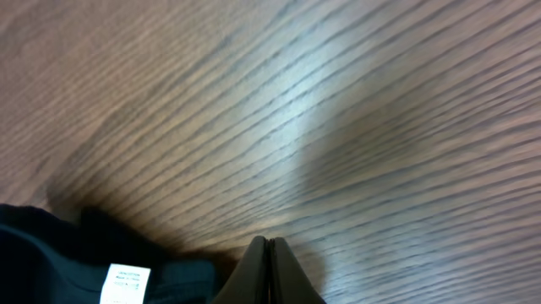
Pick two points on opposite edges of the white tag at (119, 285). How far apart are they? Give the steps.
Real size: about 2.7 cm
Opposite edges: (104, 283), (145, 289)
Size in pixels = sqrt((145 - 104)^2 + (289 - 283)^2) = 41 px
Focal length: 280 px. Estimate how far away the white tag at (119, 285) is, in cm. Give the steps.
Distance = focal length * real size / size in pixels = 280 * 2.7 / 41 = 18.4 cm
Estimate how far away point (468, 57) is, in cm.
15.0
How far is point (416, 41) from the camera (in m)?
0.154
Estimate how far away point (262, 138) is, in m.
0.186
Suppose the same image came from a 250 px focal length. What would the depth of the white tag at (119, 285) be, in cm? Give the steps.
Distance = focal length * real size / size in pixels = 250 * 2.7 / 41 = 16.5 cm
